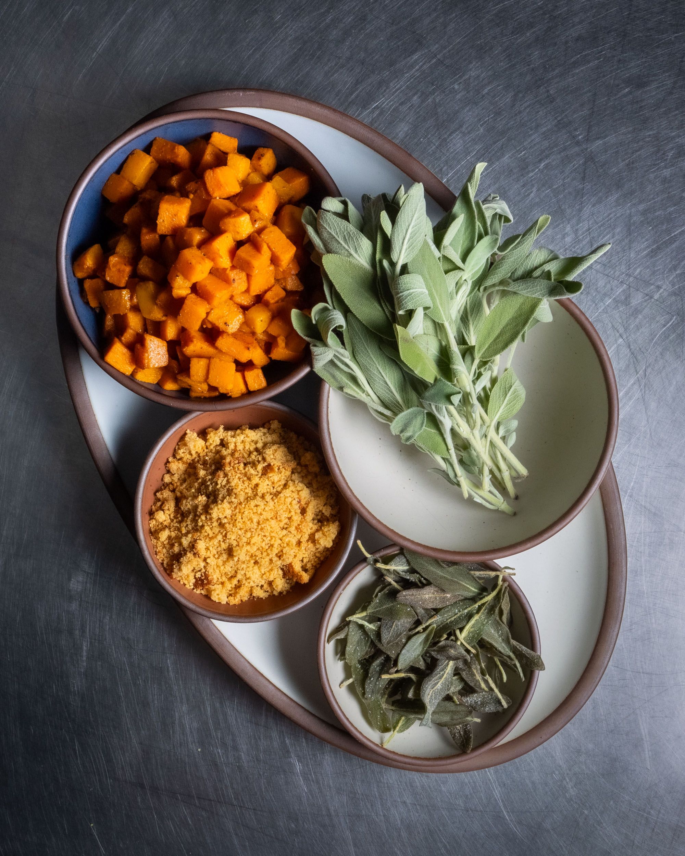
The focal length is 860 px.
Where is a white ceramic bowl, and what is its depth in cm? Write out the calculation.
Pixel: (540, 446)
Edge pixels: (358, 510), (615, 397)
Apparent span = sqrt((615 - 358)^2 + (510 - 397)^2) = 281 px
Actual span ≈ 15.7 cm
Distance = focal length * actual span / apparent span = 860 * 15.7 / 281 = 48.0 cm
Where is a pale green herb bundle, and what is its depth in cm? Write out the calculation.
Pixel: (433, 323)
Edge pixels: (387, 194), (508, 513)
Apparent span = sqrt((508 - 387)^2 + (513 - 194)^2) = 341 px
Actual span ≈ 16.9 cm
Distance = focal length * actual span / apparent span = 860 * 16.9 / 341 = 42.6 cm
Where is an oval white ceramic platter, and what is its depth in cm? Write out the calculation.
Pixel: (291, 639)
Edge pixels: (204, 104), (558, 726)
Apparent span = sqrt((558 - 204)^2 + (726 - 104)^2) = 716 px
Actual span ≈ 42.1 cm
Distance = focal length * actual span / apparent span = 860 * 42.1 / 716 = 50.6 cm
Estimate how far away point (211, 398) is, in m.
0.460
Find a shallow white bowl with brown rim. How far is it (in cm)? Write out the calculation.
Pixel: (418, 736)
Edge pixels: (319, 640), (517, 721)
Apparent span = sqrt((517 - 319)^2 + (721 - 640)^2) = 214 px
Actual span ≈ 12.3 cm
Distance = focal length * actual span / apparent span = 860 * 12.3 / 214 = 49.4 cm
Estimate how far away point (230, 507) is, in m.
0.468
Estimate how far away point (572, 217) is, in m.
0.544
